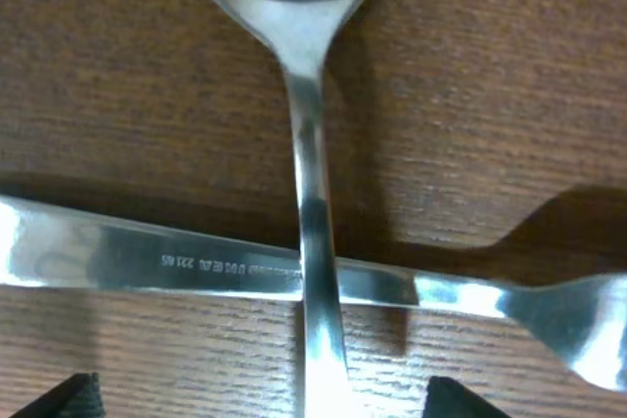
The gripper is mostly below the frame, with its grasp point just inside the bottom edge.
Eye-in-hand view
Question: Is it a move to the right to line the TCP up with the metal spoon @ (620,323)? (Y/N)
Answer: Y.

